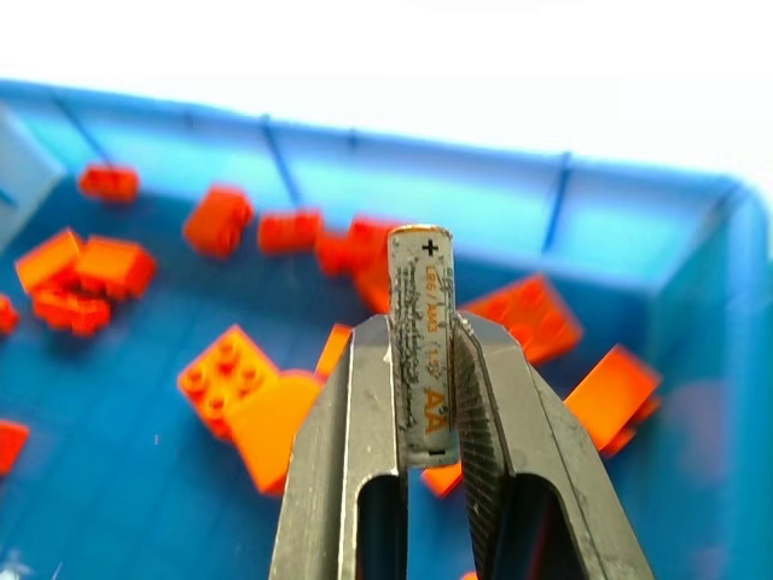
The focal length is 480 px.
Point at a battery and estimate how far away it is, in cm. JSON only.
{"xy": [422, 344], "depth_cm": 9.1}
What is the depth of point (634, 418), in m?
0.15
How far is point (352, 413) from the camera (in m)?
0.07
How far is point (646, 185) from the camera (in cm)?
15.3
